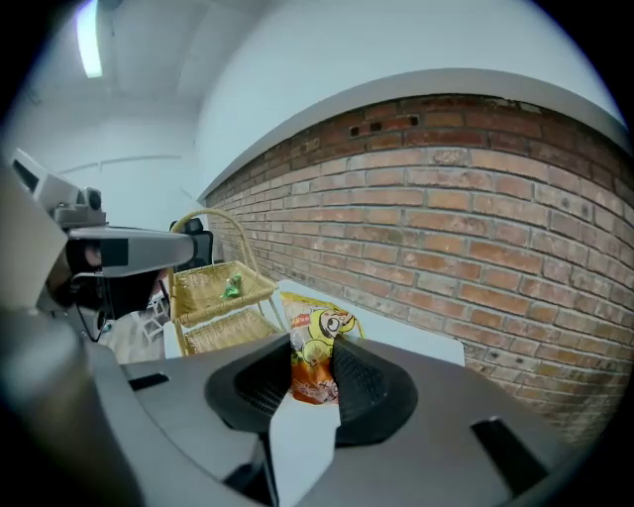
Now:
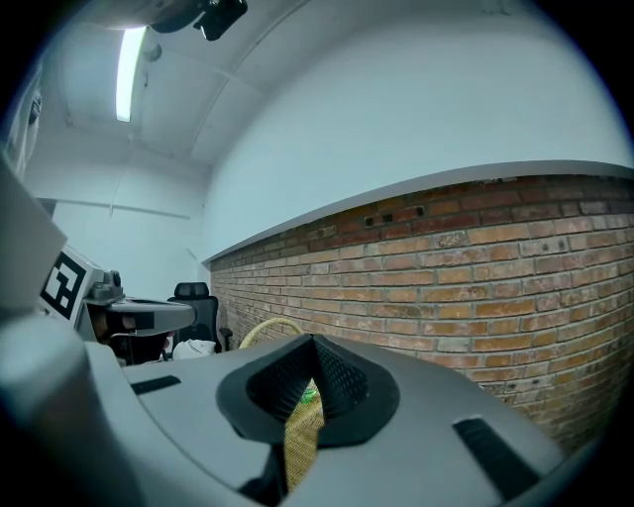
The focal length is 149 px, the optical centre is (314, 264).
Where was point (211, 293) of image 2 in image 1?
[206, 228]
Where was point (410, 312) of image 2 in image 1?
[391, 237]
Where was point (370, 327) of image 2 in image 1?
[347, 251]
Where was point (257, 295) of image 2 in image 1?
[245, 224]
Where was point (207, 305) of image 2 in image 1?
[203, 240]
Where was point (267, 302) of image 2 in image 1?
[254, 230]
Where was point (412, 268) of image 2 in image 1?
[398, 185]
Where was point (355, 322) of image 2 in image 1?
[332, 245]
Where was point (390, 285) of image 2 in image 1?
[372, 204]
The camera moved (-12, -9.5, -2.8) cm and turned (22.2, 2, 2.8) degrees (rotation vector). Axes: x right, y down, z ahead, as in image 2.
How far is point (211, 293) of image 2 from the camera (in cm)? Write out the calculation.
Match in image 1: (206, 228)
Lens distortion: too large to triangulate
Depth: about 191.6 cm
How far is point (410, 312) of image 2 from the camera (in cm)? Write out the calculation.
Match in image 1: (391, 237)
Lens distortion: too large to triangulate
Depth: about 46.1 cm
